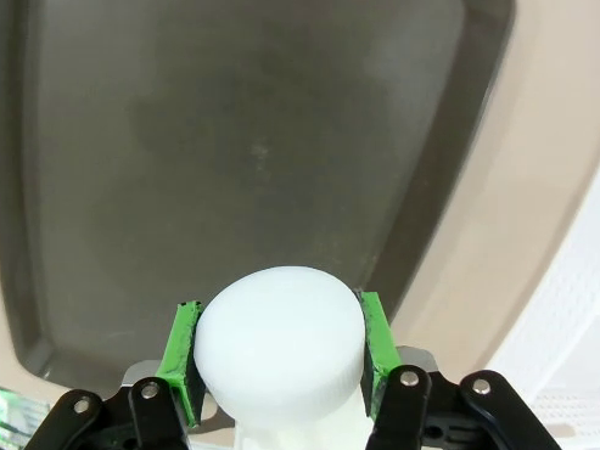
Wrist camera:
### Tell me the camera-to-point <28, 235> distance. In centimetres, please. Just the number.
28.2

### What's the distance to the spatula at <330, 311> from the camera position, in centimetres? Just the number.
Not in view.

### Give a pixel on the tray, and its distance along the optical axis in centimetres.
<226, 105>, 24.4 cm

